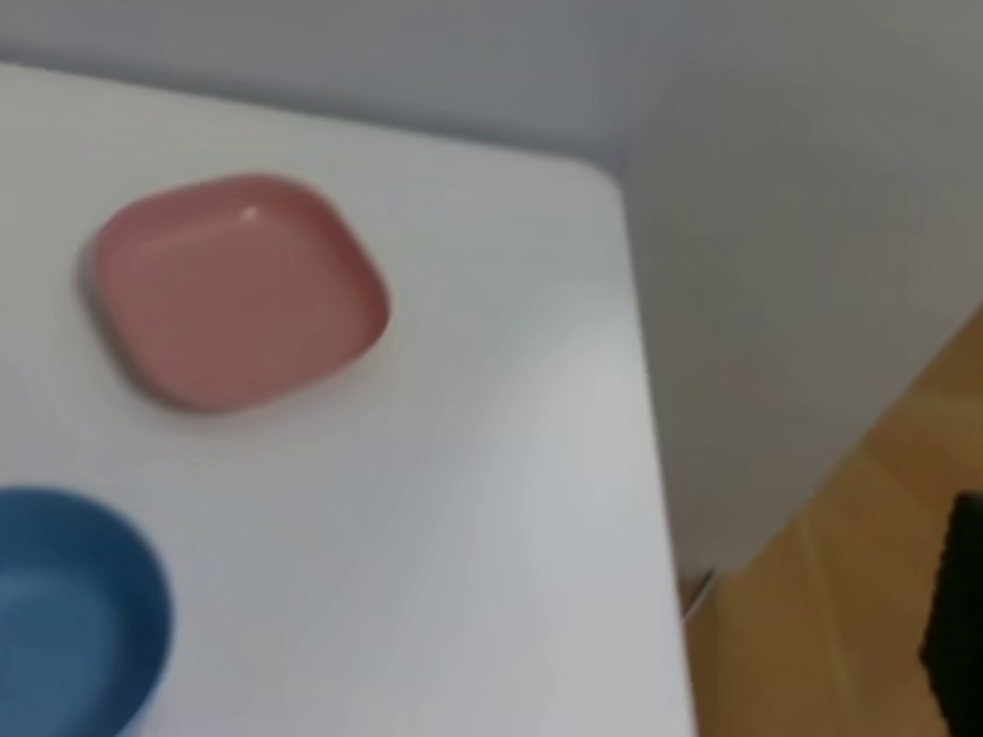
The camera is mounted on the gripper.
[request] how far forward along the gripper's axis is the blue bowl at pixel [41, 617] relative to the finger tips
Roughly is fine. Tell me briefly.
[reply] Roughly 11 inches.
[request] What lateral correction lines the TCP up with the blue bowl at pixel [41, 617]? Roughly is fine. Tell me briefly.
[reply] Roughly 6 inches left for the blue bowl at pixel [41, 617].
